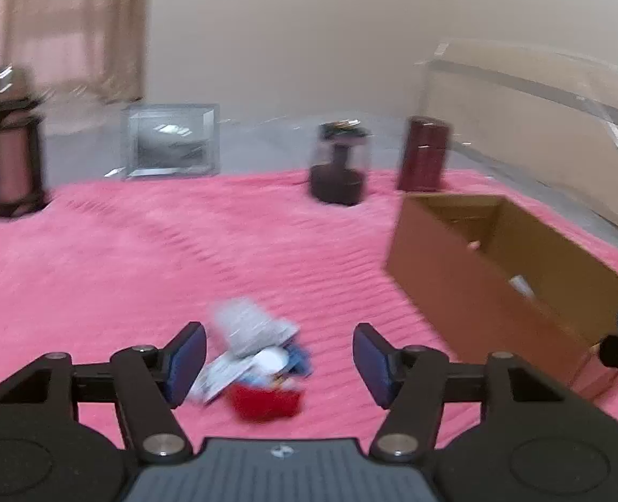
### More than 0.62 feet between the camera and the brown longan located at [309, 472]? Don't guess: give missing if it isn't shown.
missing

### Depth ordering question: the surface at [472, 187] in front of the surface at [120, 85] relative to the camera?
Yes.

